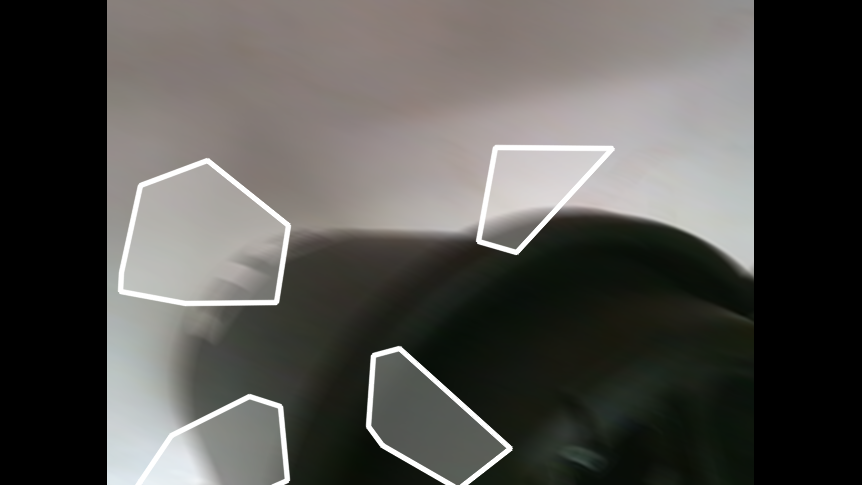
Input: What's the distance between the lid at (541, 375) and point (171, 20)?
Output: My estimate is 13.0cm.
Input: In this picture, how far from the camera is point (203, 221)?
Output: 19.2cm.
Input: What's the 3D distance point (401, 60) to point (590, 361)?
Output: Estimated: 13.4cm.
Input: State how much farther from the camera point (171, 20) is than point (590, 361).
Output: Around 8.7cm deeper.
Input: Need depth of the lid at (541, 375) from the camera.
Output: Somewhere near 9.4cm.
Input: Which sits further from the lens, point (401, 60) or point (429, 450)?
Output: Point (401, 60) is more distant.
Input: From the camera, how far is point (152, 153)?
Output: 18.4cm from the camera.
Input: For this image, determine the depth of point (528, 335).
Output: 9.9cm.
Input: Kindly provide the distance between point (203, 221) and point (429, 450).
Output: Close to 11.6cm.
